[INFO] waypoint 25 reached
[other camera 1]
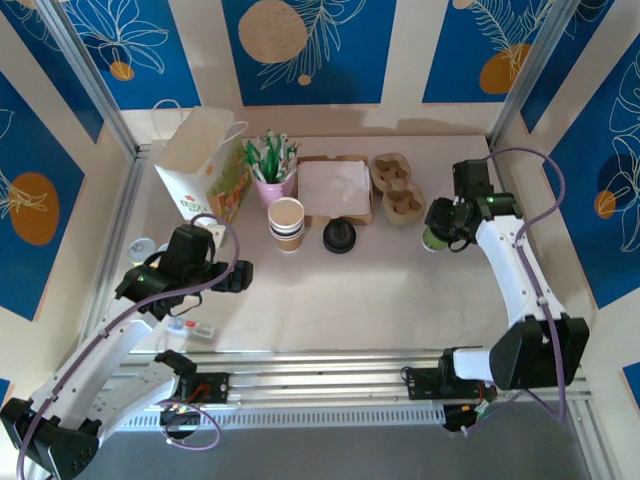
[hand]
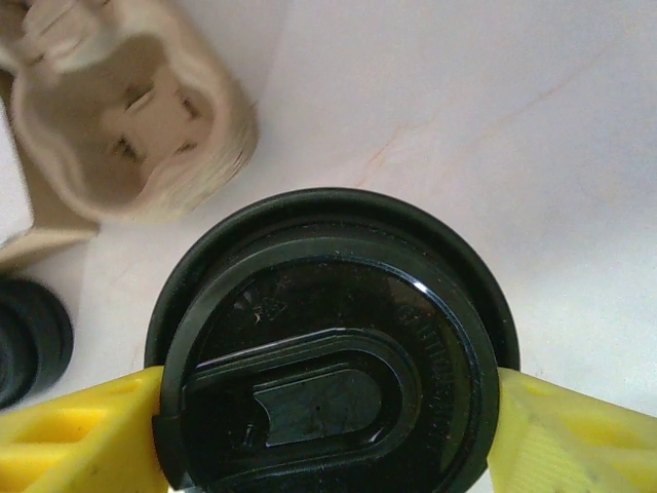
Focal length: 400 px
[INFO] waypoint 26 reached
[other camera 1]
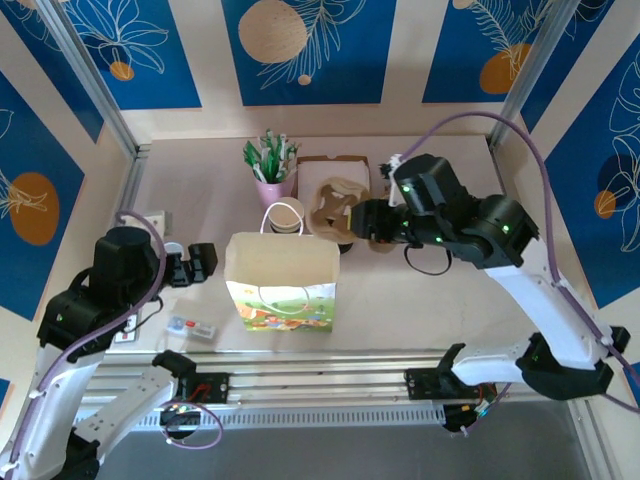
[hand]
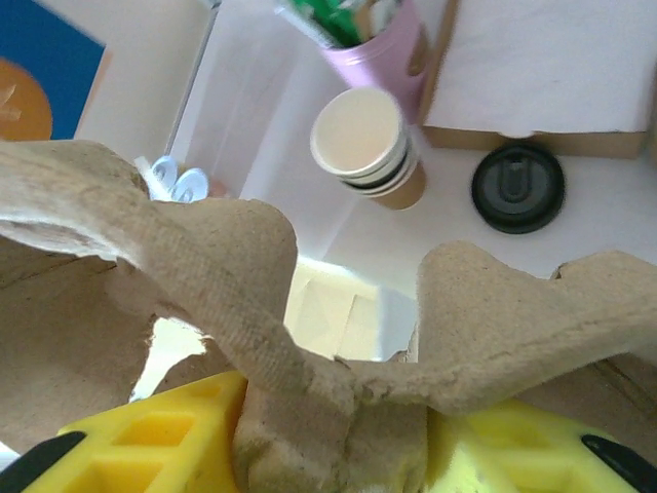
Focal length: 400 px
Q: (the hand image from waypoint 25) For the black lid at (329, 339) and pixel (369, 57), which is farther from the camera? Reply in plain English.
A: Ranking the black lid at (329, 339) and pixel (369, 57) by depth, the farther comes out as pixel (369, 57).
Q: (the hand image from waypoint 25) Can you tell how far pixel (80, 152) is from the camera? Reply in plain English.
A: The image puts pixel (80, 152) at a depth of 21.2 centimeters.
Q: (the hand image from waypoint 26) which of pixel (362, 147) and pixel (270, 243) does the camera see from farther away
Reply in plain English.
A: Of the two, pixel (362, 147) and pixel (270, 243), the farther is pixel (362, 147).
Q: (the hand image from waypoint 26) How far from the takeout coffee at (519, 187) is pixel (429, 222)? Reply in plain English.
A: Straight-line distance, pixel (429, 222) to the takeout coffee at (519, 187): 10.9 centimeters.
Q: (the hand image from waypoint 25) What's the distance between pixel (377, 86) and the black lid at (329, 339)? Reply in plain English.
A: distance from pixel (377, 86) to the black lid at (329, 339) is roughly 22.5 centimeters
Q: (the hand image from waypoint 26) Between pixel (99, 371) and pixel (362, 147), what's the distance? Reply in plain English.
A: Taking depth into account, pixel (99, 371) and pixel (362, 147) are 29.7 centimeters apart.
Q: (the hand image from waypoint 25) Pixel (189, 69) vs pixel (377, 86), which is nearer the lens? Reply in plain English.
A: Of the two, pixel (189, 69) and pixel (377, 86), the one nearest the camera is pixel (189, 69).
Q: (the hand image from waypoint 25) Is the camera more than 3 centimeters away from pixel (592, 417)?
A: yes
